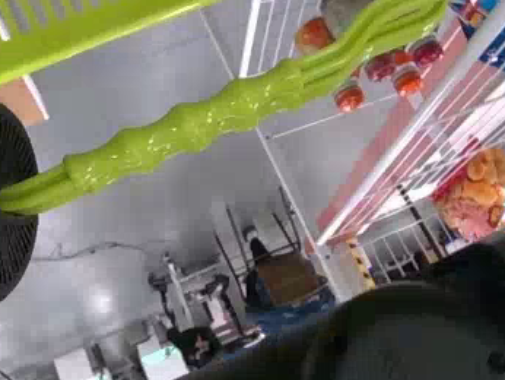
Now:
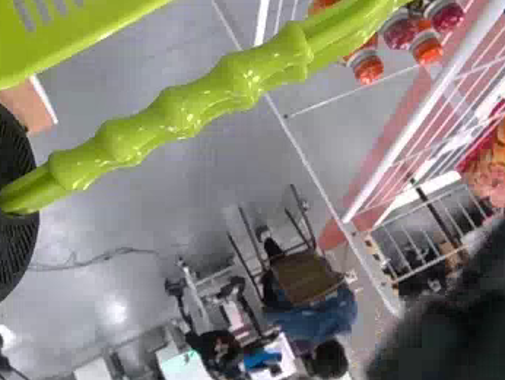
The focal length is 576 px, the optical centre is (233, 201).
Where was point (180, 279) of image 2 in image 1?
[164, 275]
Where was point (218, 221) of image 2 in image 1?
[204, 220]
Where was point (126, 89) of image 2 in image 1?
[118, 87]
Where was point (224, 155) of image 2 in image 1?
[213, 155]
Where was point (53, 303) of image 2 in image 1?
[36, 292]
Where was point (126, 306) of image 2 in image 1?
[109, 298]
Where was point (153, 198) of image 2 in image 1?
[141, 194]
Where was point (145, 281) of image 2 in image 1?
[129, 275]
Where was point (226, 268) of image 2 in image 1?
[212, 265]
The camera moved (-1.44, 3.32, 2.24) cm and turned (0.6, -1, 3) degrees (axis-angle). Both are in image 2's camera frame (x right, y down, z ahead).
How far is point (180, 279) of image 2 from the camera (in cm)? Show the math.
Same point in image 1: (164, 275)
Lens distortion: small
Corrected for the turn = (164, 275) rotated by (-0.6, 1, -3) degrees = (178, 284)
Disparity in y = 284 - 279 = 5 px, too small to triangulate
Estimated depth ≈ 438.7 cm
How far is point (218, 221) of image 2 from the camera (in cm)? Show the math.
Same point in image 1: (204, 220)
Lens distortion: small
Corrected for the turn = (204, 220) rotated by (-0.6, 1, -3) degrees = (215, 227)
Disparity in y = 227 - 221 = 6 px, too small to triangulate
Estimated depth ≈ 372.3 cm
